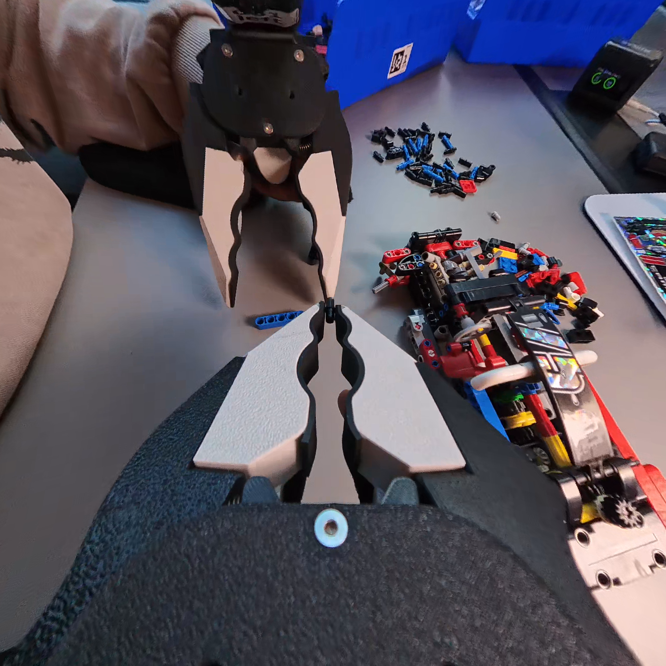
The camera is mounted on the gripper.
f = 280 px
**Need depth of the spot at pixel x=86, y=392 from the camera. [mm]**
190 millimetres, roughly.

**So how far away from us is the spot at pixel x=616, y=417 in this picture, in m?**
Maybe 0.212 metres.

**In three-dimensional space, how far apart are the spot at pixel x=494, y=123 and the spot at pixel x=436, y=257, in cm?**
Estimated: 31.2 centimetres.

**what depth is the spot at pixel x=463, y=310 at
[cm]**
Roughly 18.2 centimetres.

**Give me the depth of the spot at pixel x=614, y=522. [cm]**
Looks like 13.0 centimetres.

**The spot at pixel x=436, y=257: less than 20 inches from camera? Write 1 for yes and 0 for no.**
1

